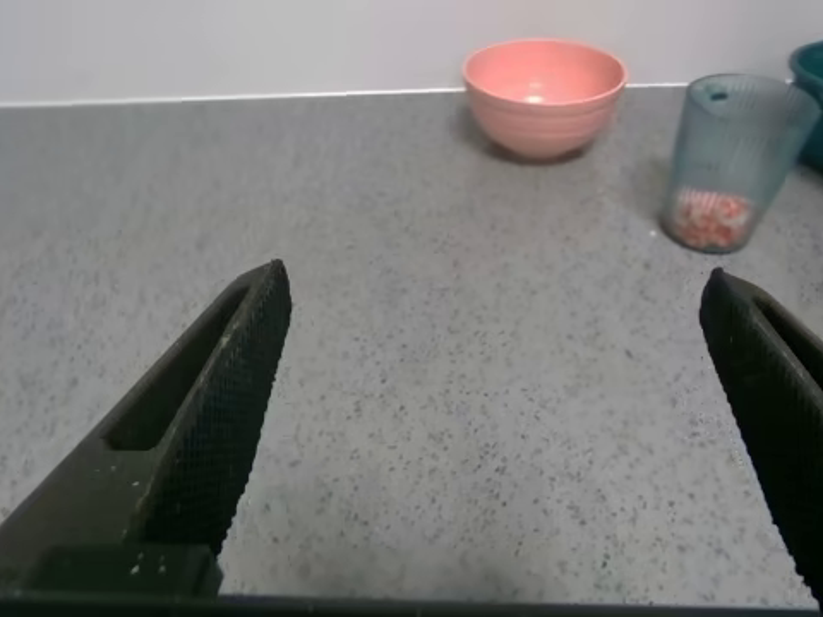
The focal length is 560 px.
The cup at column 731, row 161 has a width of 7.4 cm.
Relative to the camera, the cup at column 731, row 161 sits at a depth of 36.6 cm.
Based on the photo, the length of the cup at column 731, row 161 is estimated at 12.7 cm.
